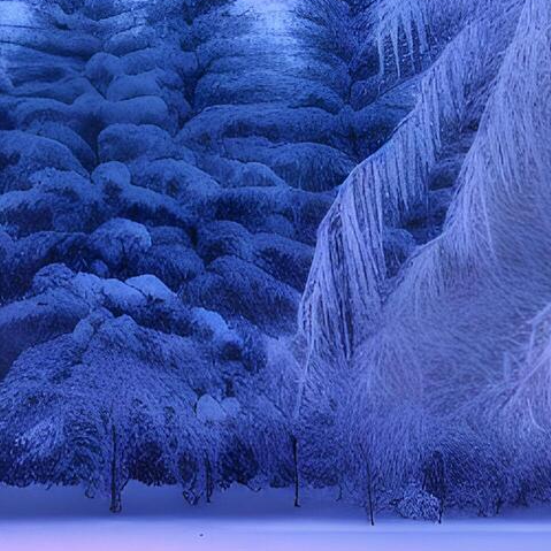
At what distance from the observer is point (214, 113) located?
1692 centimetres

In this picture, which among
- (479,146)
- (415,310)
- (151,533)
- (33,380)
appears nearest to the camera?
(479,146)

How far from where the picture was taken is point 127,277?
15.8 metres

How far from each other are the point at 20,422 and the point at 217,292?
12.3ft

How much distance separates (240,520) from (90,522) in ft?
6.66

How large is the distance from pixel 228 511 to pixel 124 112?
6533 millimetres

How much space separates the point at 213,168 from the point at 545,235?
8.68m

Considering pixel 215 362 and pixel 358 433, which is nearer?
pixel 358 433

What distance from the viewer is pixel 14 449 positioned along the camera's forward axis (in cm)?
1709

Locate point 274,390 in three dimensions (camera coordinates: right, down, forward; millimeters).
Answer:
(-23, 1591, 14340)

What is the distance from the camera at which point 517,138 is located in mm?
8105

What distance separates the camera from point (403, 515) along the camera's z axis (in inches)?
566

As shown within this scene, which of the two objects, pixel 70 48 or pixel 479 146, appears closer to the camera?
pixel 479 146

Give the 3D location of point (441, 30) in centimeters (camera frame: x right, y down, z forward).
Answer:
(171, -254, 1057)

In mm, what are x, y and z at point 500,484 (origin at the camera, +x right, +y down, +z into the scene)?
(3069, 2849, 14386)

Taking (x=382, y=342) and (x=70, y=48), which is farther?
(x=70, y=48)

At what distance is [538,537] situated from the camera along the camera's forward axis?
415 inches

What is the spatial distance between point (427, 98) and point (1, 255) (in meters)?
9.50

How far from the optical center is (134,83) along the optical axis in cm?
1653

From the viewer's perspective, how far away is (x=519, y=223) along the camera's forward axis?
9138 mm

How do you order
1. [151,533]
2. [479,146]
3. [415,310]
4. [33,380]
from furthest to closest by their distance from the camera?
[33,380], [151,533], [415,310], [479,146]

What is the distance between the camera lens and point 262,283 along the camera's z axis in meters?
16.2

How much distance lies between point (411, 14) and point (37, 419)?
26.5 feet
